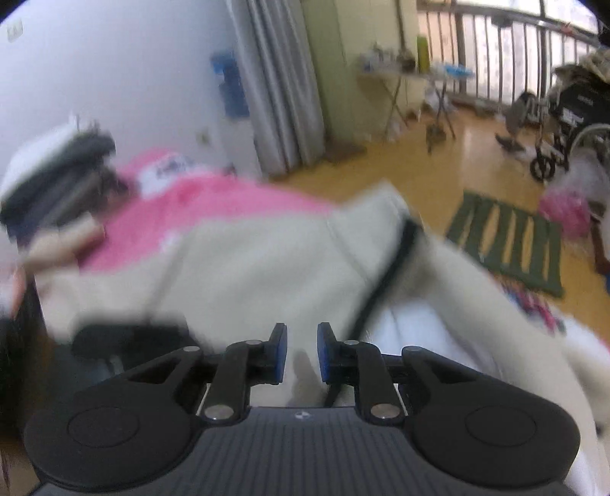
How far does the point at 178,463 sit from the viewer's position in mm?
40

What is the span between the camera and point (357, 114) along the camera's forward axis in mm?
1441

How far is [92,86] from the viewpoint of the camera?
29.76 inches

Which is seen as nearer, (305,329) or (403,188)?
(305,329)

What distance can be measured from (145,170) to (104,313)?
0.428 m

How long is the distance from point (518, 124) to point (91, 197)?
166.3cm

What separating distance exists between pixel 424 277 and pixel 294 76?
1.282 m

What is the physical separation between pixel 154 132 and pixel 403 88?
1.566 meters

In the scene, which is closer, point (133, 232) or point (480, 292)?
point (480, 292)

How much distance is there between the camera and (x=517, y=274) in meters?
0.407

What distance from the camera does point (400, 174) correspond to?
122.6cm

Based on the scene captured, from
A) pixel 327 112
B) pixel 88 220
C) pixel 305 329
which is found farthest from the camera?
pixel 327 112

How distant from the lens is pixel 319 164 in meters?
1.408

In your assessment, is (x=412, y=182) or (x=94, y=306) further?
(x=412, y=182)

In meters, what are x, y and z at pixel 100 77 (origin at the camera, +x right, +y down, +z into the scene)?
(-0.858, -0.778, 0.760)

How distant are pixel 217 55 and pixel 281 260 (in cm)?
130.6

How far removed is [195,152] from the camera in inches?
49.37

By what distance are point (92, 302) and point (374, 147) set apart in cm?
154.6

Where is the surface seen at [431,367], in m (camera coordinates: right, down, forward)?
(0.036, 0.030, 0.072)

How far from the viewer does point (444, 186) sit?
1.107m

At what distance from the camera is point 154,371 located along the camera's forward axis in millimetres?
67

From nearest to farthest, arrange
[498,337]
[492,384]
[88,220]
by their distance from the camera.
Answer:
[492,384], [498,337], [88,220]

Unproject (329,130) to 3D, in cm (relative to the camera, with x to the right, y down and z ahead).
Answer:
(14.0, -75.7, 149.2)
